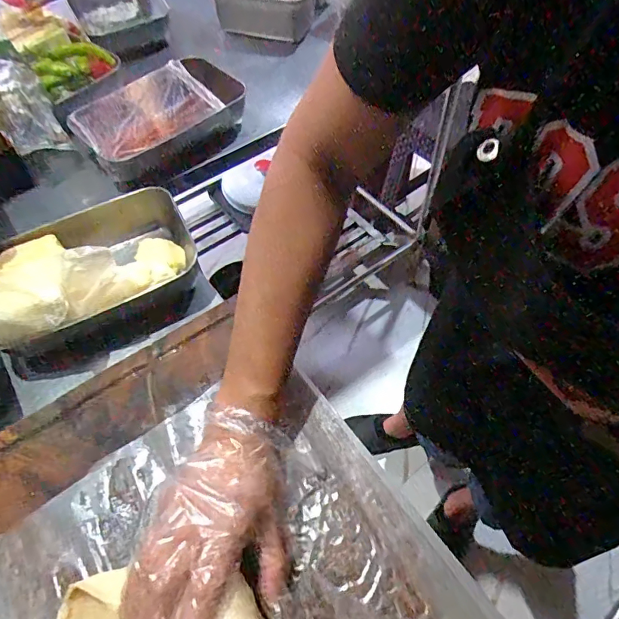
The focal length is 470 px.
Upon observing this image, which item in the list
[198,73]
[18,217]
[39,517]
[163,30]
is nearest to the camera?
[39,517]

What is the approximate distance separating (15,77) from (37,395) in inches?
17.94

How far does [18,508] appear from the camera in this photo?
38.1 cm

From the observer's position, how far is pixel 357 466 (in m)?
0.373

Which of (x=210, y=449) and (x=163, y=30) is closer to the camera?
(x=210, y=449)

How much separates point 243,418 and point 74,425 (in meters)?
0.170

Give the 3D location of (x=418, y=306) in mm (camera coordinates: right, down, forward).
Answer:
(337, -8, 1454)

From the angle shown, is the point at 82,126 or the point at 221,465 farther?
the point at 82,126

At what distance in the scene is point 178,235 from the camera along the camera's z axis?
60.2 cm

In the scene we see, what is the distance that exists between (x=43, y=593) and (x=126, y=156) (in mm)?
483

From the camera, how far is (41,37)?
764 millimetres

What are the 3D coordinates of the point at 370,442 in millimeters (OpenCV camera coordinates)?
(155, 340, 1202)

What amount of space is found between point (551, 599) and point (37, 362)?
3.615 feet

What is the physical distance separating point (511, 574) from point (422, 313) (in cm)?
70.9

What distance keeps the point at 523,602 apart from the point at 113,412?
1.023 meters

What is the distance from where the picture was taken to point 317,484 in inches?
14.45

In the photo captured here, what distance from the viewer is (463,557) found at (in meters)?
1.106

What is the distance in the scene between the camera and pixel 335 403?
1.307m

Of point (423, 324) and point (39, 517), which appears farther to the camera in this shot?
point (423, 324)

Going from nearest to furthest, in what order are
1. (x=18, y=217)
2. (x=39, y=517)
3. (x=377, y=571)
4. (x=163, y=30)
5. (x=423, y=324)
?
(x=377, y=571)
(x=39, y=517)
(x=18, y=217)
(x=163, y=30)
(x=423, y=324)

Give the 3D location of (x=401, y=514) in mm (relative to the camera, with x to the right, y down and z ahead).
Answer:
(70, 155, 355)

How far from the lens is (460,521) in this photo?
1.102m

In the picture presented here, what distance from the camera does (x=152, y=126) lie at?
0.667m
